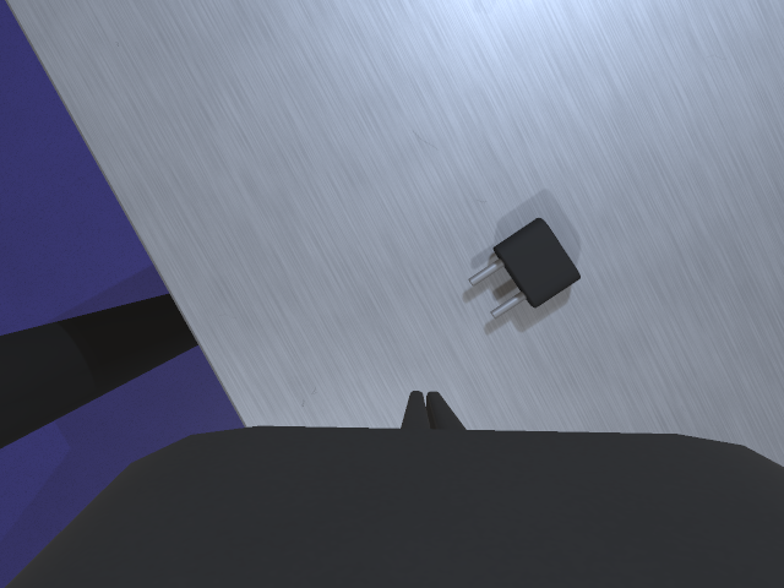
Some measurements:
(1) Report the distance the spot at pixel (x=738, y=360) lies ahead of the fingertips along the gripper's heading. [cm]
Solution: 12.9 centimetres
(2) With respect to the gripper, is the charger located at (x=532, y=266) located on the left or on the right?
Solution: Right
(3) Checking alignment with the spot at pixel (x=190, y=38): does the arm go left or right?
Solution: Left
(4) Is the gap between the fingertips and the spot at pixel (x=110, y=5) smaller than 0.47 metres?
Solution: Yes
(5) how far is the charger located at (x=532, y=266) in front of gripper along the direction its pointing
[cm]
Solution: 11.9 centimetres
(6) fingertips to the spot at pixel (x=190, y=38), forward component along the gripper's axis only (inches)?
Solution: 5.8 inches
